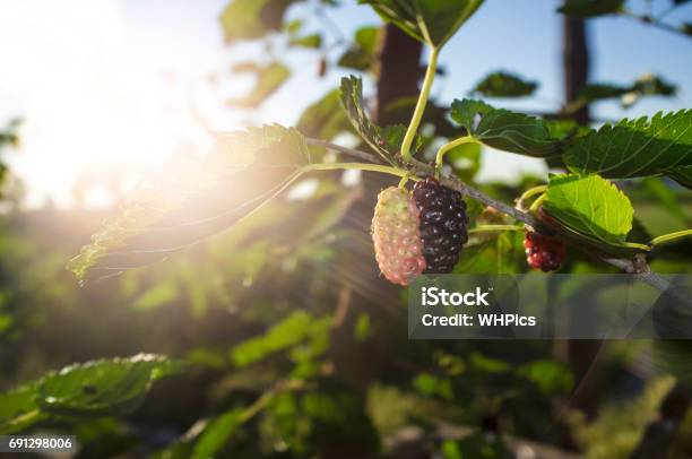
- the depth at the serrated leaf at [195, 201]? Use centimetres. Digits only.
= 16.2
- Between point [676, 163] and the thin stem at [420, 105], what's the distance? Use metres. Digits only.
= 0.064
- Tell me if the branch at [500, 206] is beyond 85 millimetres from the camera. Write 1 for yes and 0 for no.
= 1
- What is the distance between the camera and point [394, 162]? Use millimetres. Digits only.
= 176
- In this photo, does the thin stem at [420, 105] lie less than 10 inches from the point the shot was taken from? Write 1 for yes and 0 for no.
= 1
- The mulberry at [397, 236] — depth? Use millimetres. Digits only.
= 173
